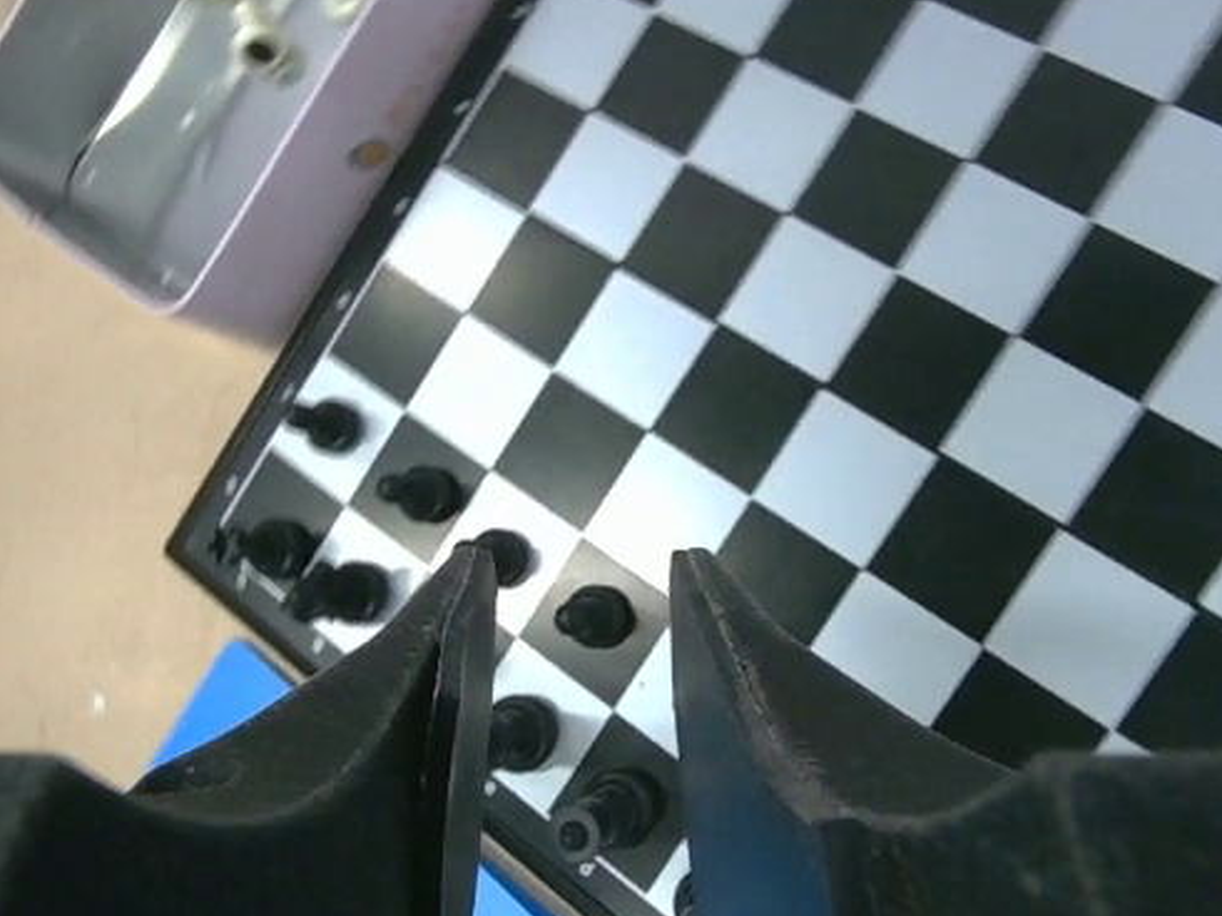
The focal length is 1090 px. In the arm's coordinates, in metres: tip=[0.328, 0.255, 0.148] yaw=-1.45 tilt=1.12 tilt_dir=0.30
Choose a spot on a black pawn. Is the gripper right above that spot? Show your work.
Black pawn: pixel (598, 618)
Going straight down, the gripper lands at: (759, 611)
Error right in the picture ≈ -0.039 m
Error up in the picture ≈ -0.001 m
Picture right, in the arm's axes = (cos(yaw), sin(yaw)) = (cos(-1.45), sin(-1.45)) = (0.121, -0.993)
Picture up, in the arm's axes = (-sin(yaw), cos(yaw)) = (0.993, 0.121)
Move = error right · picture right + error up · picture up = -0.039 · (0.121, -0.993) + (-0.001) · (0.993, 0.121) = (-0.006, 0.039) m
Goal = tip + move = (0.328, 0.255) + (-0.006, 0.039) = (0.322, 0.294) m
Distance to move = √((-0.006)² + 0.039²) = 0.039 m
Lined up (within 0.02 m)? 0.039 ≥ 0.02, so no
